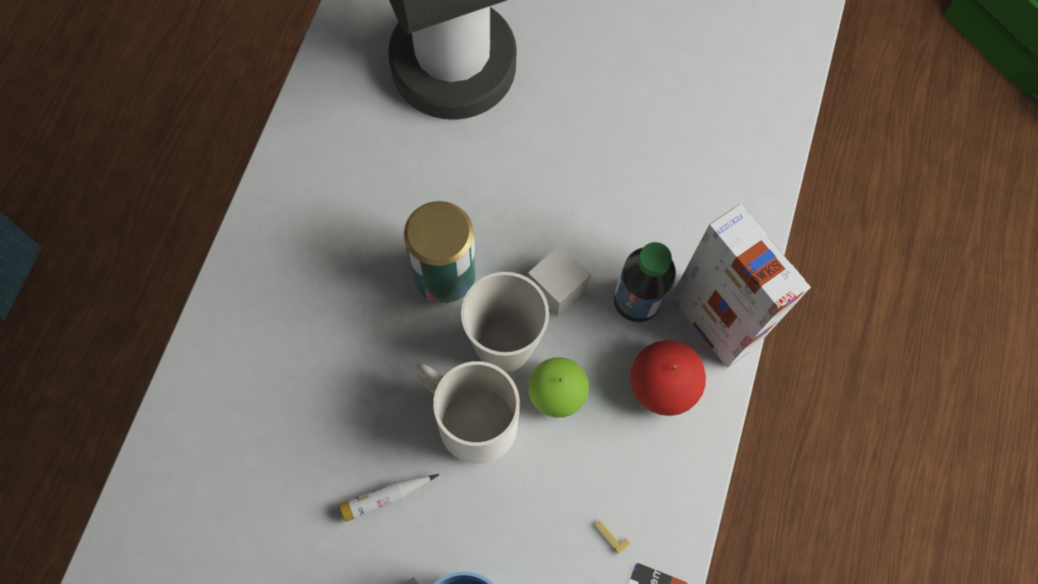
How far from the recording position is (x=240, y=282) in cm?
104.3

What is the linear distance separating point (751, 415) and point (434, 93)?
3.747ft

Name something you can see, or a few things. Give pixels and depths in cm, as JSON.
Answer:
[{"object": "bottle", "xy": [644, 282], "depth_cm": 94.6}, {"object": "marker", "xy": [381, 497], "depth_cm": 95.6}]

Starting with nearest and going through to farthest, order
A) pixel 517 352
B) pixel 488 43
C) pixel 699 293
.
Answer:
1. pixel 517 352
2. pixel 699 293
3. pixel 488 43

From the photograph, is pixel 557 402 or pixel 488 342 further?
pixel 488 342

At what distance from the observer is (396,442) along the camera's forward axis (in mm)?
992

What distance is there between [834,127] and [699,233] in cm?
125.0

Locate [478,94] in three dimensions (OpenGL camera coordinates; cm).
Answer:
(-4.4, 21.6, -108.2)

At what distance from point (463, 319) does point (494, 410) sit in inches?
5.05

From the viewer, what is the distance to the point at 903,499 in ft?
6.303

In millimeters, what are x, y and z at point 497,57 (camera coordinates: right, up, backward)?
(-24, 260, -1098)

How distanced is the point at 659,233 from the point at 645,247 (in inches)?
5.80

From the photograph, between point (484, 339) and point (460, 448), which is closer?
point (460, 448)

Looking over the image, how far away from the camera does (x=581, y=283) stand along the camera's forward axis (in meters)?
1.005

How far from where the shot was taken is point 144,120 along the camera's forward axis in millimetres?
2147

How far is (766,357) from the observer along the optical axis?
6.584 feet

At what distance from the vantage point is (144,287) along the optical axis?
202.4 cm

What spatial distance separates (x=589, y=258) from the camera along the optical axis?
3.481 feet
